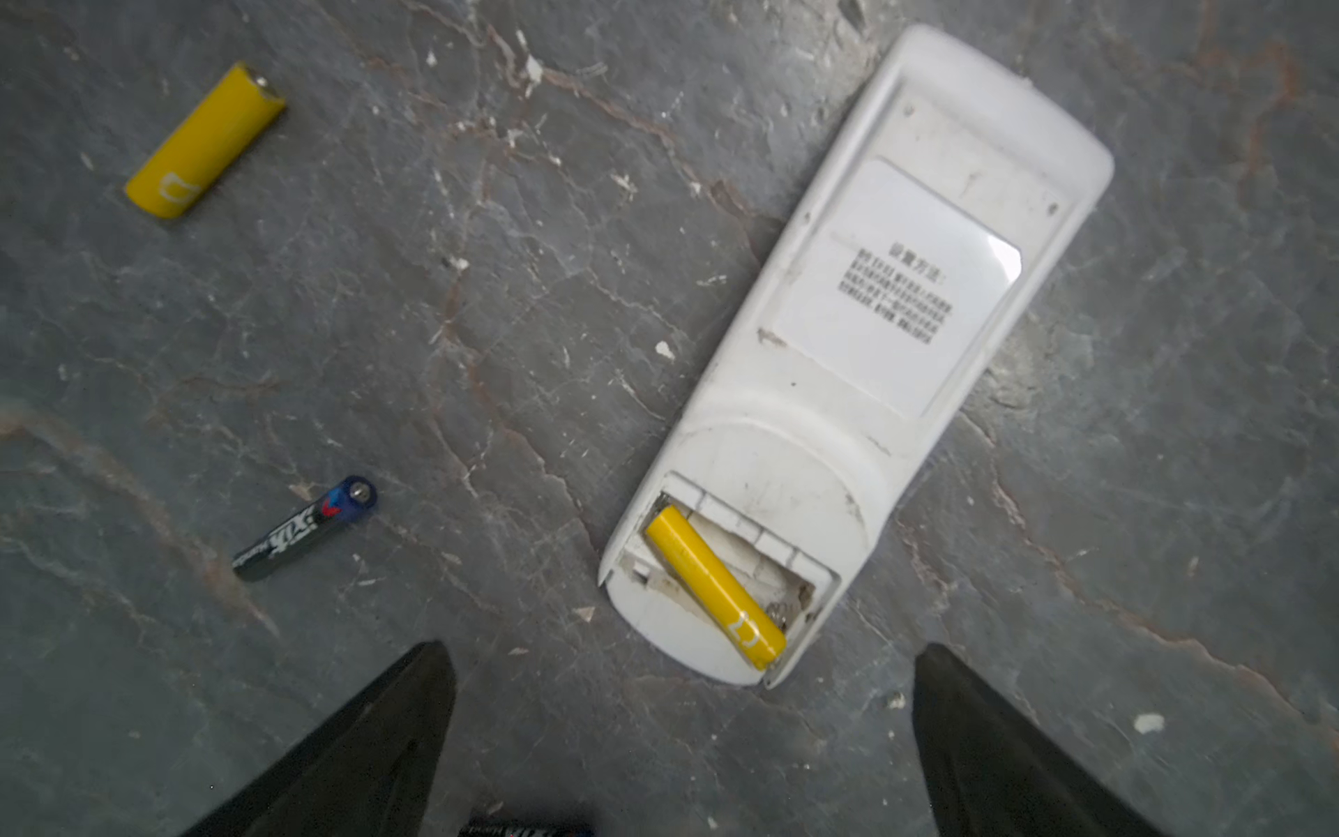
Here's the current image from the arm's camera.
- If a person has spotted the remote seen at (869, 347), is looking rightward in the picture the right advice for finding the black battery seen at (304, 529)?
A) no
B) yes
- A
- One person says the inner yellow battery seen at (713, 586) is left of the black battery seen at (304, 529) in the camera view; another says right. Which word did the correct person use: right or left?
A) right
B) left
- A
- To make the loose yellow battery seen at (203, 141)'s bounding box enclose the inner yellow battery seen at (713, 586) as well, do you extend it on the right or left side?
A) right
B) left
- A
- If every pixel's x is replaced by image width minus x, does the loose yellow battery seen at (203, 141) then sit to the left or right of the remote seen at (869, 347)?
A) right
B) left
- A
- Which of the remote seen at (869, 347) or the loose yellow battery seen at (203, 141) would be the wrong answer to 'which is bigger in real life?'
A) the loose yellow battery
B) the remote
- A
